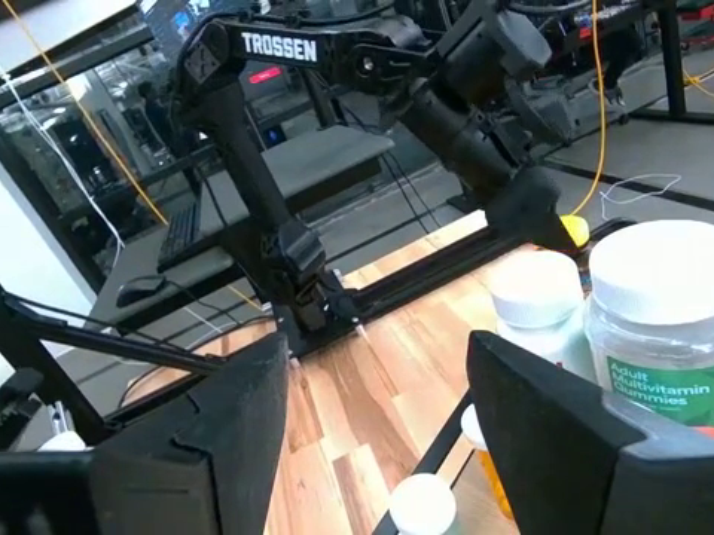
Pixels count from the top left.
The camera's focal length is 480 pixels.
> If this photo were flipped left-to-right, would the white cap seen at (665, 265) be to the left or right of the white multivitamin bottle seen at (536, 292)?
Left
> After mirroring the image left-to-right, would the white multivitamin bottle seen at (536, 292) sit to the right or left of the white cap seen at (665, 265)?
Right
